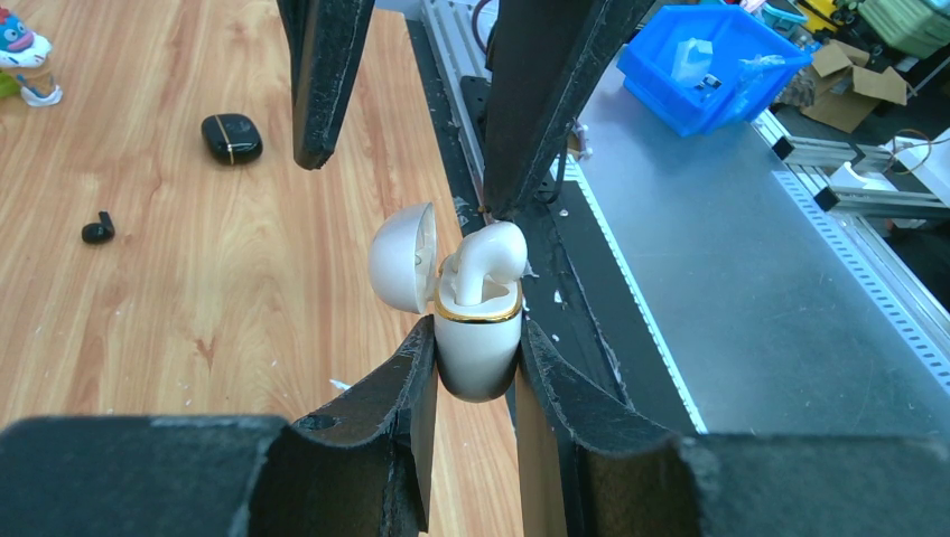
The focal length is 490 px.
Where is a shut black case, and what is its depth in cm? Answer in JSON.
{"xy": [232, 137], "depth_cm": 41.3}
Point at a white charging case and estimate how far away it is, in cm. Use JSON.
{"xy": [477, 352], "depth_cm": 11.5}
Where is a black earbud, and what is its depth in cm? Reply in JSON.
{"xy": [96, 229], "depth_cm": 34.0}
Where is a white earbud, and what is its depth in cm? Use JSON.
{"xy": [492, 255], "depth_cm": 11.7}
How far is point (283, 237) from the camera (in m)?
0.393
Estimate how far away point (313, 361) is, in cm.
33.8
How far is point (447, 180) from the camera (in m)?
0.500
